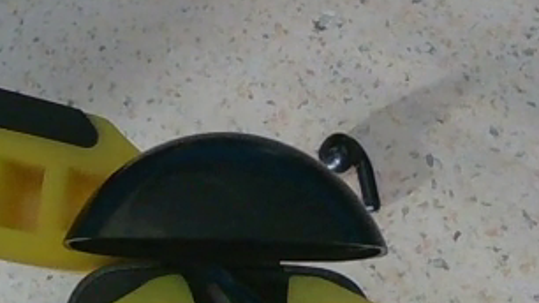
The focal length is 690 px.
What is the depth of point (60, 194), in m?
0.110
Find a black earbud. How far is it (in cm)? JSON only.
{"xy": [340, 152], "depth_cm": 26.5}
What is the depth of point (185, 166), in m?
0.096
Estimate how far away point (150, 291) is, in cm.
8.7
